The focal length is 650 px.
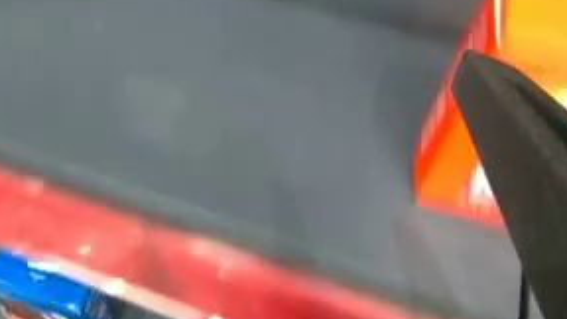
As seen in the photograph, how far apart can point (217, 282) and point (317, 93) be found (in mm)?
103

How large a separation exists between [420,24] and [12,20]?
0.716 ft

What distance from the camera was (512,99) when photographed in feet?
0.37

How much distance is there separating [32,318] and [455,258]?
43.5cm

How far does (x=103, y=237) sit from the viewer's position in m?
0.28

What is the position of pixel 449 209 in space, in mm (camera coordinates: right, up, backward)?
(68, -20, -292)

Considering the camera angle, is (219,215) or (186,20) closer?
(219,215)

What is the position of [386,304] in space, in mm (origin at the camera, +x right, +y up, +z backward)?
(38, -56, -269)

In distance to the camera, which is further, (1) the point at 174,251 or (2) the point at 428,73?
(2) the point at 428,73

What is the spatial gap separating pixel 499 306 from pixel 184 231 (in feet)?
0.41

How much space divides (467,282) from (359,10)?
152 millimetres

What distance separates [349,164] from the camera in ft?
0.98

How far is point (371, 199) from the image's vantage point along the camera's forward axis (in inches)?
11.41

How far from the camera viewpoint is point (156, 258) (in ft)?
0.93

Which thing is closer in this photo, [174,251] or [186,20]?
[174,251]

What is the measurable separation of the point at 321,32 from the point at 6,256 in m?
0.36

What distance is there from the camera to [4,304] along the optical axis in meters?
0.57

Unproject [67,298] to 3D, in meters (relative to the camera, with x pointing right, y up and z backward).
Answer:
(-0.182, -0.118, -0.536)

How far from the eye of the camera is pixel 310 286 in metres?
0.27

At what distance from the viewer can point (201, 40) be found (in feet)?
1.08

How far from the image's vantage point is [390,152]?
0.999ft
